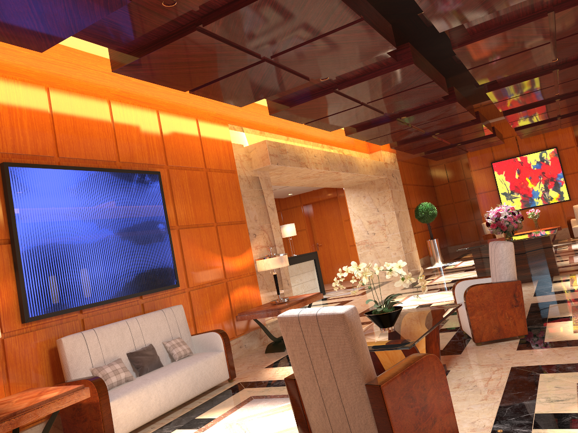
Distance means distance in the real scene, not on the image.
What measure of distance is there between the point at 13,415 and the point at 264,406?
1990mm

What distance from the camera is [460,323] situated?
5.61 metres

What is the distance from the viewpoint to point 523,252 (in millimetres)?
8424

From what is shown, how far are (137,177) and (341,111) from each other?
3492 mm

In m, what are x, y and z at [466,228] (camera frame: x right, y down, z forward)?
(6.81, 1.21, 19.18)

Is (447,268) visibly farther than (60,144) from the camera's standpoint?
Yes

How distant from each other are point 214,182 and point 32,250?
10.1ft

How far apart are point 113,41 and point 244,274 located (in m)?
4.09

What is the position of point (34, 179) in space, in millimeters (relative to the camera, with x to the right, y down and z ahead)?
(-2416, -166, 4741)

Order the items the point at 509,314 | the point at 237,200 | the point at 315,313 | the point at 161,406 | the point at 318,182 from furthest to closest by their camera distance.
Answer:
1. the point at 318,182
2. the point at 237,200
3. the point at 509,314
4. the point at 161,406
5. the point at 315,313

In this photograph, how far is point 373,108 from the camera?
8203 mm

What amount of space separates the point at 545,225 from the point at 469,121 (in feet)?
21.8

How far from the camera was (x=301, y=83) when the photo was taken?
6.16 m

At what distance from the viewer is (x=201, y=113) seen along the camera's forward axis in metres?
7.43

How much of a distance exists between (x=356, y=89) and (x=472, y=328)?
347 cm

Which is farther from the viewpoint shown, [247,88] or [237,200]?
[237,200]

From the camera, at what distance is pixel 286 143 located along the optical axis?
31.7 ft

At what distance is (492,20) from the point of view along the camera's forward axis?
5.58 metres

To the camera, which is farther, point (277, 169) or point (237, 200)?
point (277, 169)

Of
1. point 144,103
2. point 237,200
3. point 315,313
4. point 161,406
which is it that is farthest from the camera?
point 237,200

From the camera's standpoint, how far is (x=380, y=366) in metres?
4.14

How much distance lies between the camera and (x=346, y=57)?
557 centimetres

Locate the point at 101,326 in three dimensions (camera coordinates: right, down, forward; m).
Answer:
(-1.81, 1.26, 4.83)
